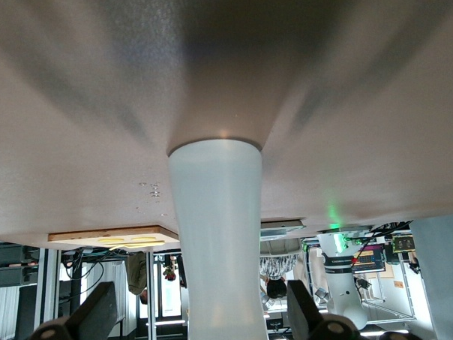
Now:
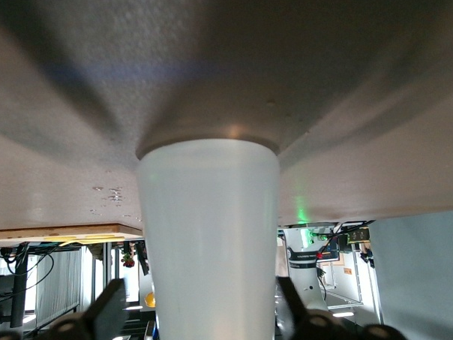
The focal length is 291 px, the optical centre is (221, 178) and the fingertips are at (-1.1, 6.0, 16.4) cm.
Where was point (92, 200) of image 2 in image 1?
[138, 197]
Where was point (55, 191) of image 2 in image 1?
[109, 188]
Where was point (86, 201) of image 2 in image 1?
[133, 198]
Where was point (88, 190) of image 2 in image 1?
[135, 186]
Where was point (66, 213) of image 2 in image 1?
[117, 212]
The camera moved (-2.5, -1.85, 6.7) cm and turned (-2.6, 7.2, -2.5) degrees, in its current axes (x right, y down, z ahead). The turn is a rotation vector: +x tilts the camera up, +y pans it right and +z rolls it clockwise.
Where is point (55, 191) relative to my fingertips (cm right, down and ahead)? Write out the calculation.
In image 1: (109, 188)
Lens distortion: small
With the camera's turn undone = (109, 188) rotated by (2.6, -7.2, 2.5) degrees = (65, 169)
Parallax in y = 169 - 191 = -22 px
Pixels from centre = 169 - 178 = -9 px
Depth = (focal length * move down - pixels from centre * move ahead) / parallax = (291 * (-1.85) - (-9) * 6.7) / (-22) = (-538.35 - (-60.3)) / (-22) = -478.05 / (-22) = 21.7 cm
Right of the camera = (x - centre x) * depth / focal length = (55 - 221) * 21.7 / 291 = -12.4 cm
Down from the camera = (y - centre y) * depth / focal length = (191 - 178) * 21.7 / 291 = 1.0 cm
Offset = (right, down, depth) - fingertips = (-12.4, 1.0, 21.7) - (-1.1, 6.0, 16.4) = (-11.3, -5.0, 5.3) cm
Between the fingers? no
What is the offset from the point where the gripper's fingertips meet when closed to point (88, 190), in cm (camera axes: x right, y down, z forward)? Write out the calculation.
In image 1: (135, 186)
Lens distortion: small
With the camera's turn undone = (135, 186) rotated by (2.6, -7.2, 2.5) degrees = (93, 168)
Parallax in y = 168 - 190 = -22 px
Pixels from centre = 168 - 178 = -10 px
Depth = (focal length * move down - pixels from centre * move ahead) / parallax = (291 * (-1.85) - (-10) * 6.7) / (-22) = (-538.35 - (-67)) / (-22) = -471.35 / (-22) = 21.4 cm
Right of the camera = (x - centre x) * depth / focal length = (88 - 221) * 21.4 / 291 = -9.8 cm
Down from the camera = (y - centre y) * depth / focal length = (190 - 178) * 21.4 / 291 = 0.9 cm
Offset = (right, down, depth) - fingertips = (-9.8, 0.9, 21.4) - (-1.1, 6.0, 16.4) = (-8.7, -5.1, 5.0) cm
Between the fingers? no
